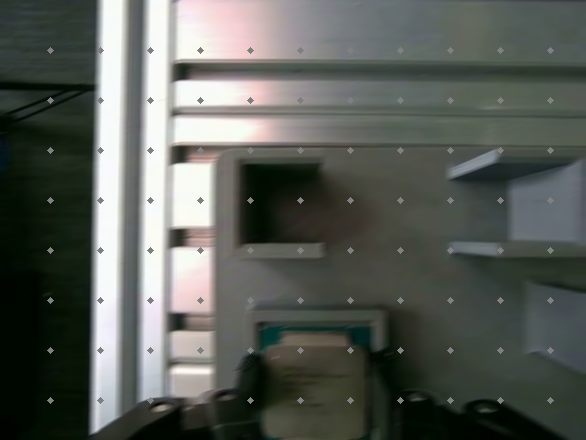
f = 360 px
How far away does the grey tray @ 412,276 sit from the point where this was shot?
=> ~16.4 centimetres
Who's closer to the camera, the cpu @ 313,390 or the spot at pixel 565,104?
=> the cpu @ 313,390
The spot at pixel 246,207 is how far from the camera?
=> ~13.6 centimetres
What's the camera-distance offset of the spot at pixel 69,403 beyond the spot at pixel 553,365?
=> ~84.7 centimetres
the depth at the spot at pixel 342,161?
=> ~16.7 centimetres
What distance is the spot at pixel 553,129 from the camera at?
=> ~17.0 centimetres
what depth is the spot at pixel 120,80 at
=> ~17.4 centimetres
